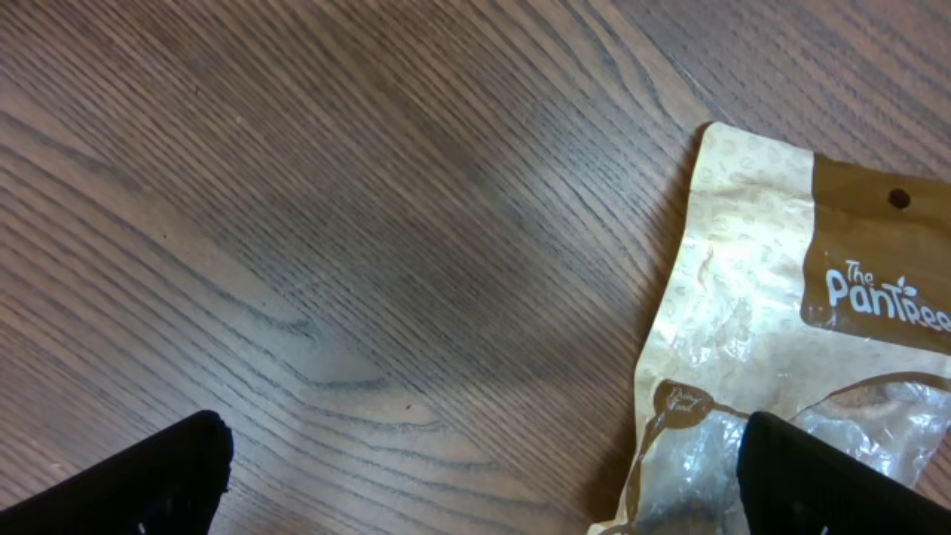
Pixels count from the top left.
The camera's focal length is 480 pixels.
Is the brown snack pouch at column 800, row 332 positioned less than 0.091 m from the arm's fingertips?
No.
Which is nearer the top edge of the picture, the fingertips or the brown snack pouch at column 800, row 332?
The brown snack pouch at column 800, row 332.
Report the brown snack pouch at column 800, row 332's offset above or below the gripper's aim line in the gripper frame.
Down: 0.038 m.
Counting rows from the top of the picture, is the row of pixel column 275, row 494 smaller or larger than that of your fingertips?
Larger.
